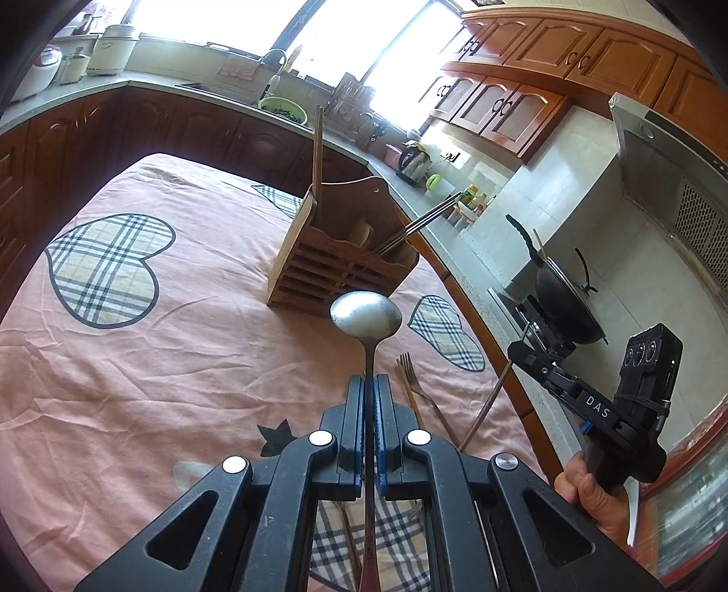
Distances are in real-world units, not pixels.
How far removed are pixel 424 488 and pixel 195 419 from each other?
21.2cm

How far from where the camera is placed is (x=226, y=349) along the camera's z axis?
0.898ft

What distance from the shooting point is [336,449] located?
7.7 cm

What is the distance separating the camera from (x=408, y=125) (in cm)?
185.8

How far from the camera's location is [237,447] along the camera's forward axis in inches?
8.17

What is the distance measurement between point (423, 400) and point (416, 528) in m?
0.17

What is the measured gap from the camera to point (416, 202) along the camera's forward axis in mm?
1230

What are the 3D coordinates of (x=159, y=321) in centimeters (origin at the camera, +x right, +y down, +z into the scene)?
(-21.5, 0.9, 24.4)

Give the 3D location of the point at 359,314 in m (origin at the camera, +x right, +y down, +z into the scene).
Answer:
(-0.002, 0.001, 0.131)

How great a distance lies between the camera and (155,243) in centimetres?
31.1

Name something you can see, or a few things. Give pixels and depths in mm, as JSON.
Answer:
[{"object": "worktop", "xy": [137, 387], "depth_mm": 184}, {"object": "wok", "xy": [564, 310], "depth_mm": 709}, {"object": "spoon", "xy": [366, 314], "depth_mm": 132}]

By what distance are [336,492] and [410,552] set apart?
0.818ft

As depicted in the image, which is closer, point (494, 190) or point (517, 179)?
point (517, 179)

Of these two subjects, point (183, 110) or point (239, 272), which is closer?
point (239, 272)

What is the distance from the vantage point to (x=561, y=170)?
81.8cm

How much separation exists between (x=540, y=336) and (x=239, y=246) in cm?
90.2

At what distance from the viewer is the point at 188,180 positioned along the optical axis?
45.2 cm

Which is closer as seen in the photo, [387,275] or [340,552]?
[340,552]
